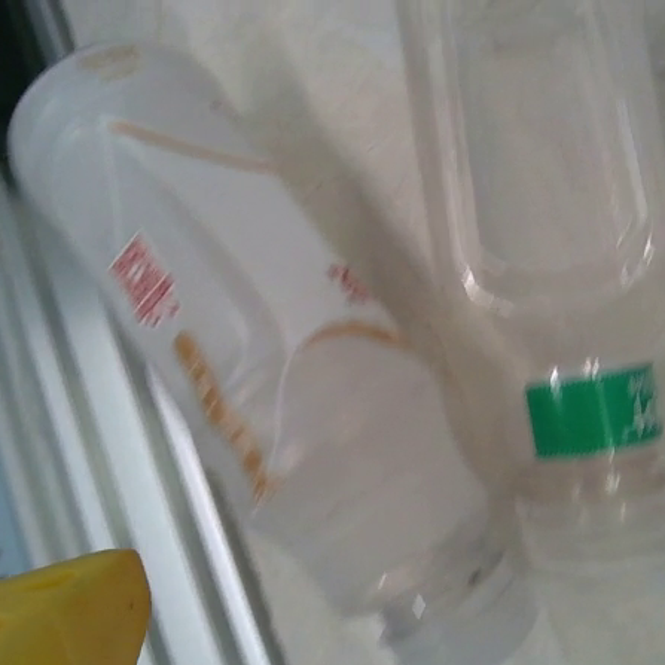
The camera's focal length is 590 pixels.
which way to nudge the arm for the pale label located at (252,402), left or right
Left for the pale label located at (252,402).
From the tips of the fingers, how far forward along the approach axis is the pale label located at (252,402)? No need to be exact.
About 2 inches, forward only.
